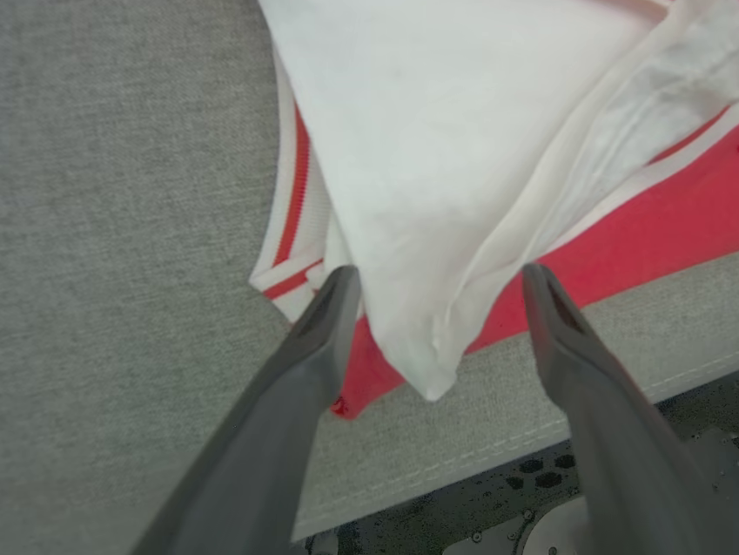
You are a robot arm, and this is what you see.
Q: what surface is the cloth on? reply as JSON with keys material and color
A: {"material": "woven fabric", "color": "grey"}
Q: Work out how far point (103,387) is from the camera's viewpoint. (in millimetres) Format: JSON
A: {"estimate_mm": 127}
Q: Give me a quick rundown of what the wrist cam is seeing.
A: Two grey gripper fingers reach in from the bottom, either side of a pointed fold of white cloth. The cloth is bunched up with red fabric and white ribbed trim with a red stripe, all on a grey woven surface. Some darker hardware shows past the stitched edge at the bottom right.
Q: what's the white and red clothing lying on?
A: a grey fabric surface
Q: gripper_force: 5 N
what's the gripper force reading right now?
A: The gripper force reads 5 N.
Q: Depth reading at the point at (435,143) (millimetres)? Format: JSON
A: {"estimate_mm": 120}
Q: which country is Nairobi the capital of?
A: Kenya
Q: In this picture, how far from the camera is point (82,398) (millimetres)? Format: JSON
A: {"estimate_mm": 127}
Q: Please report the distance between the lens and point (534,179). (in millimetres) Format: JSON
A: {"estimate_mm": 116}
